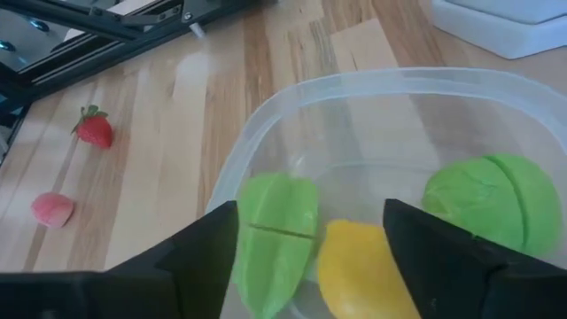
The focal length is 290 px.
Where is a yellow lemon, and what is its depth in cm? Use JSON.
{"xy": [365, 292], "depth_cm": 11.5}
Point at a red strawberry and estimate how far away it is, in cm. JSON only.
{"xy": [93, 128], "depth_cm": 29.7}
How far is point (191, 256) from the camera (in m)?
0.07
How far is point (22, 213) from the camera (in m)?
0.31
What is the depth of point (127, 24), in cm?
35.1
